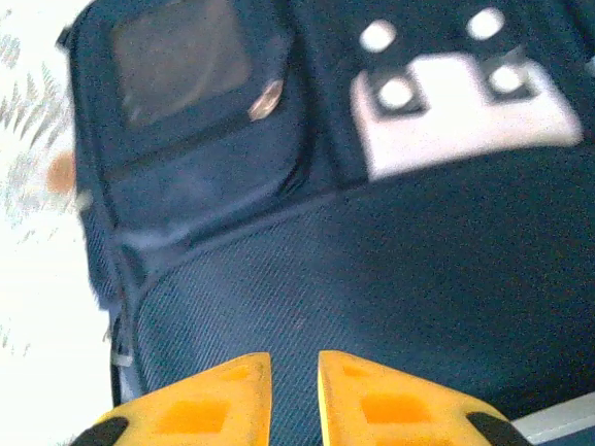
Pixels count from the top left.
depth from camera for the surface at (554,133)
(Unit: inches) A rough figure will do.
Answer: Roughly 7 inches
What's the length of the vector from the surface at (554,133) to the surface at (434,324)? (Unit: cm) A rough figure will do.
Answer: Roughly 11 centimetres
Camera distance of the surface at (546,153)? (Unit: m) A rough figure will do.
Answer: Roughly 0.18 metres
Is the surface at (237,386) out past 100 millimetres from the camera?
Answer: No
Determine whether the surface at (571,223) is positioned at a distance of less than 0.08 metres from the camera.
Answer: No
